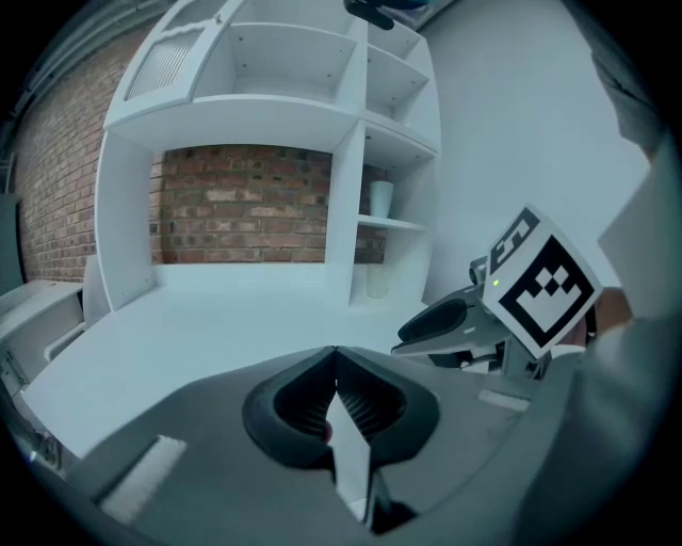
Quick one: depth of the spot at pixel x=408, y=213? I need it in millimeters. 549
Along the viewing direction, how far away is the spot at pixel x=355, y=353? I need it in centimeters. 9.4
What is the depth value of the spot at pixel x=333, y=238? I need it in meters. 0.512
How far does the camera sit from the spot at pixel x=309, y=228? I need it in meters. 0.649
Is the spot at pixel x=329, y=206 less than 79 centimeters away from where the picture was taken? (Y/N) Y.
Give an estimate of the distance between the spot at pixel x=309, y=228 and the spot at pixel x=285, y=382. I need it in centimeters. 63.8
